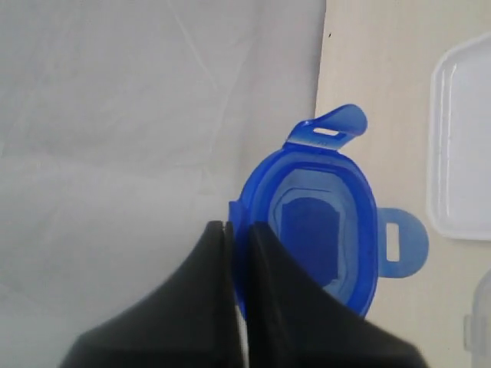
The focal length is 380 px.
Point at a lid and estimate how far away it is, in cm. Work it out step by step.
Position in the image: (459, 152)
Edges: (458, 46), (458, 238)
Span in pixels = 238 − 46 = 192 px
Actual span ≈ 19.4 cm
Depth = focal length × actual span / span in pixels = 380 × 19.4 / 192 = 38.4 cm
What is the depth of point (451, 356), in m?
0.354
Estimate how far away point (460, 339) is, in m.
0.348
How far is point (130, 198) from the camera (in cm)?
52.6
